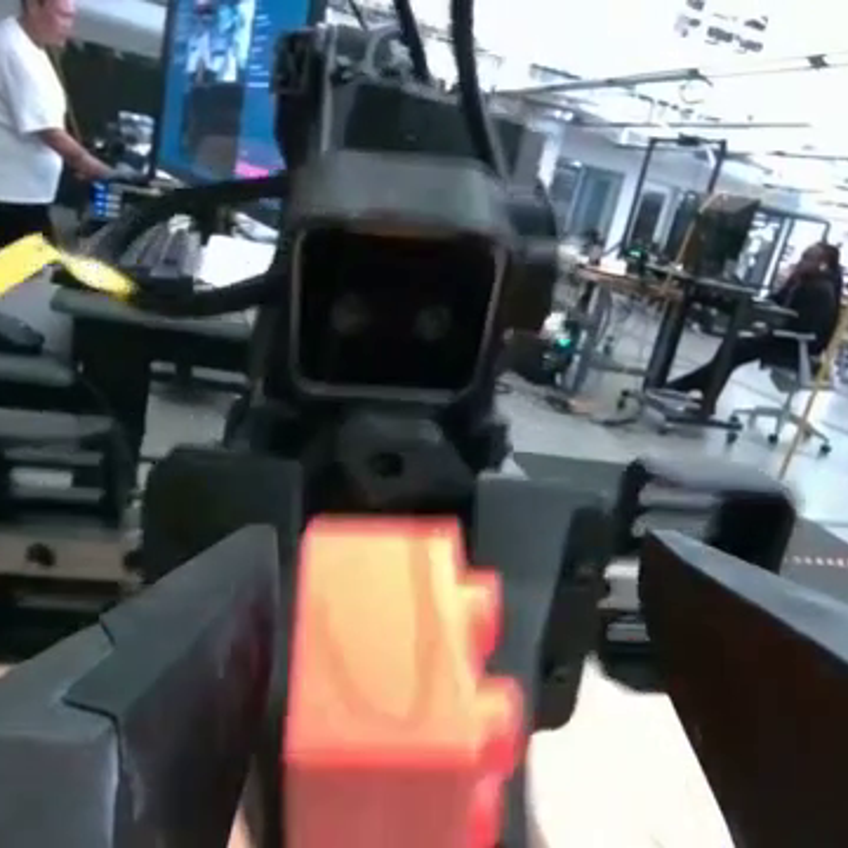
Q: How far from the tips of my gripper is the orange block located at (406, 738)? In centimetres, please. Number only.
A: 3.4
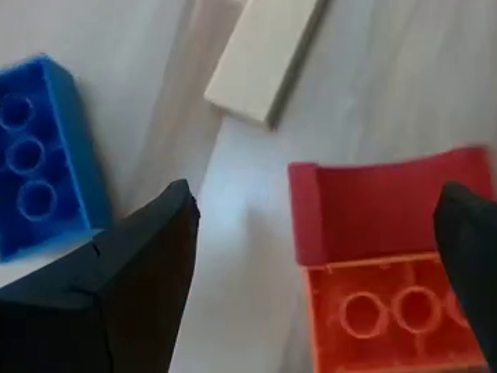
Q: How far from the tips of my gripper is the blue oblong block located at (46, 199)? In centimetres, please. Number only.
A: 9.3
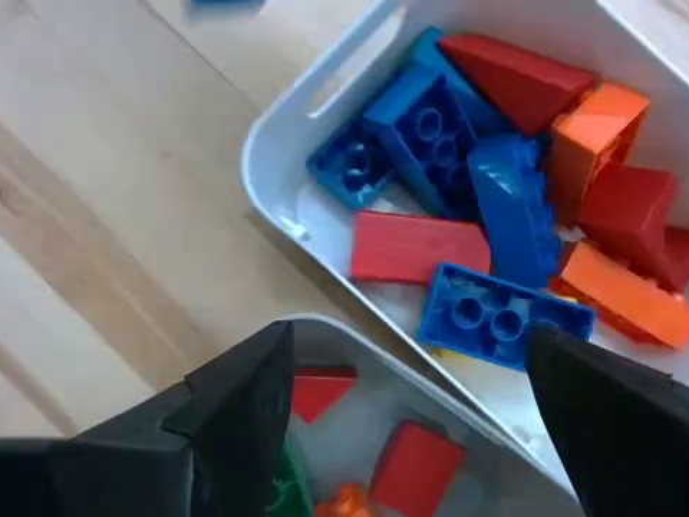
Q: How far from the tips of my gripper is the orange block located at (648, 315)? In centimetres, please. Number only.
A: 14.5
